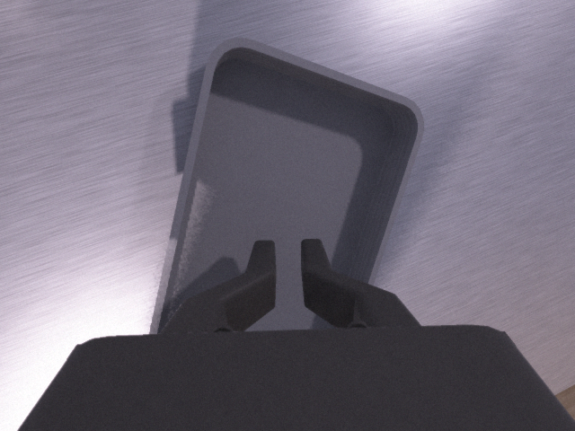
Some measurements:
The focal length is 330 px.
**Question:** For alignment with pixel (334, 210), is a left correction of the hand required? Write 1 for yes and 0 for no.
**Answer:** 0

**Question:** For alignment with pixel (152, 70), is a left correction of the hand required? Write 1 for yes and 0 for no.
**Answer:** 1

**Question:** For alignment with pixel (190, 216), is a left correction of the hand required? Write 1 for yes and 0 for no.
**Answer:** 1

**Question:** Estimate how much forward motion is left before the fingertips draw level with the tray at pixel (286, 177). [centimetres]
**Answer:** 2 cm.

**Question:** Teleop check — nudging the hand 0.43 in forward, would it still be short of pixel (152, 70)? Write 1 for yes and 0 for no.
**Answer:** 1

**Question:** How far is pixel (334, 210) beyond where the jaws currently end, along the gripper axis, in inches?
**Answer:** I'd say 1 in.

